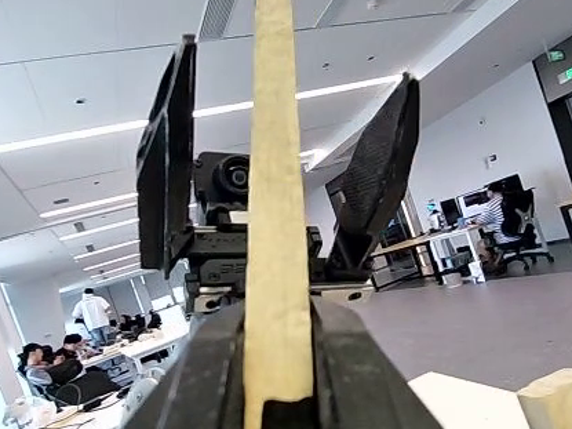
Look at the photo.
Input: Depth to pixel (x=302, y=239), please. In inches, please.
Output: 3.5
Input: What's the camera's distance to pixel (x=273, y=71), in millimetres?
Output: 114
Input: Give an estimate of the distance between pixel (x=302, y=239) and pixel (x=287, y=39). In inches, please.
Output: 2.5
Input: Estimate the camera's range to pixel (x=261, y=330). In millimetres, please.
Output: 75
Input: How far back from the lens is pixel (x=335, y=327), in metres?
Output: 0.076
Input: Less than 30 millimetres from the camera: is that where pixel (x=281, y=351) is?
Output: no
